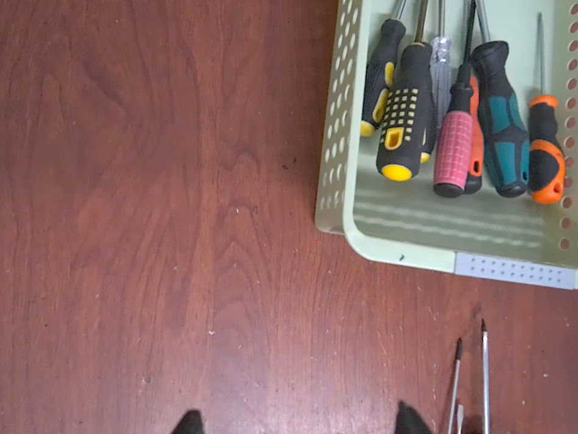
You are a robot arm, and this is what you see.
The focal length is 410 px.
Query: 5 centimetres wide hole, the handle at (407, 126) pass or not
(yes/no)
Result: yes
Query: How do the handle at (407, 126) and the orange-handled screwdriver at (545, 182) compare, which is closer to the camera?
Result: handle
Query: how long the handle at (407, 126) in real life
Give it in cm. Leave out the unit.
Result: 9.9
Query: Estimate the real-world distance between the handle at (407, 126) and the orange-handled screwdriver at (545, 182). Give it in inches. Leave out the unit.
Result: 5.0
